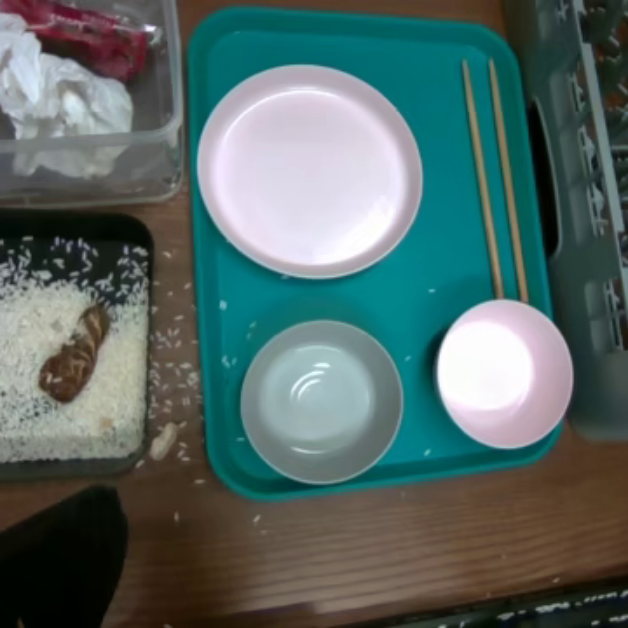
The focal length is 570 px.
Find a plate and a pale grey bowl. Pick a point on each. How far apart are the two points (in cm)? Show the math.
Plate: at (309, 150), depth ≈ 48.7 cm
Pale grey bowl: at (320, 389), depth ≈ 45.5 cm
Difference across the image ≈ 20.1 cm
Depth difference = 48.7 − 45.5 = 3.2 cm
Total distance = √(difference across the image² + depth difference²) = √(20.1² + 3.2²) = 20.4 cm
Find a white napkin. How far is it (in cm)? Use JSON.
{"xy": [60, 103], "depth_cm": 41.6}
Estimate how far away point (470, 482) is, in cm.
48.8
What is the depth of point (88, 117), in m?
0.427
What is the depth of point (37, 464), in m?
0.404
